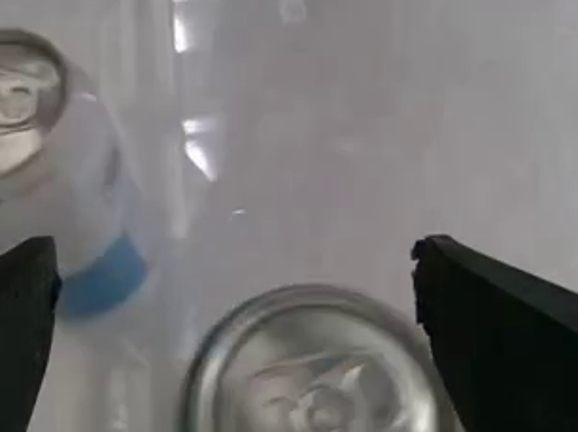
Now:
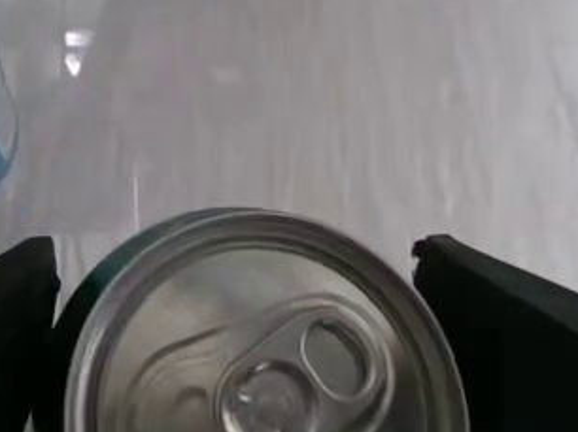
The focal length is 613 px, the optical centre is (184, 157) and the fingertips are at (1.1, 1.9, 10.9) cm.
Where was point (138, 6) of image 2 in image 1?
[248, 94]
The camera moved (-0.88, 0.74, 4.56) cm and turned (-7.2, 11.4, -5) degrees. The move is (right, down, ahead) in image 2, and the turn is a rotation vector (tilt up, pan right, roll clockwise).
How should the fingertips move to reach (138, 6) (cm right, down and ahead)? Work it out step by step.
Same point in image 1: (248, 94)
Lens distortion: small
Without the rotation = (248, 94) rotated by (7.2, -11.4, 5) degrees = (134, 15)
Shift in y = 15 - 6 = 9 px, too small to triangulate
Depth ~ 24.3 cm
Right of the camera = (x - centre x) * depth / focal length = (138 - 184) * 24.3 / 613 = -1.8 cm
Down from the camera = (y - centre y) * depth / focal length = (6 - 157) * 24.3 / 613 = -6.0 cm
From the fingertips = (right, down, depth) - fingertips = (-1.8, -6.0, 24.3) - (1.1, 1.9, 10.9) = (-2.9, -7.9, 13.4) cm
Between the fingers? no
